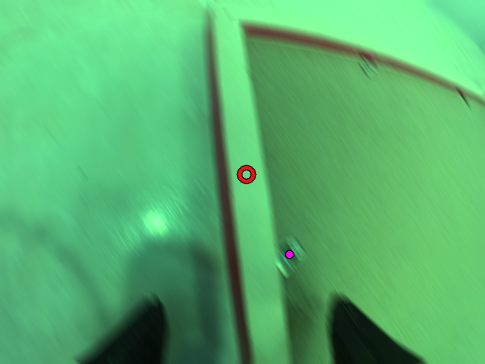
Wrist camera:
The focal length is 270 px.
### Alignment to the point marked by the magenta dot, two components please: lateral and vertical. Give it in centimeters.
Right 1.9 cm / up 0.9 cm

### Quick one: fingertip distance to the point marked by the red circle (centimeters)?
5.5 cm

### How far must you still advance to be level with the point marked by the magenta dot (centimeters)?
2.5 cm

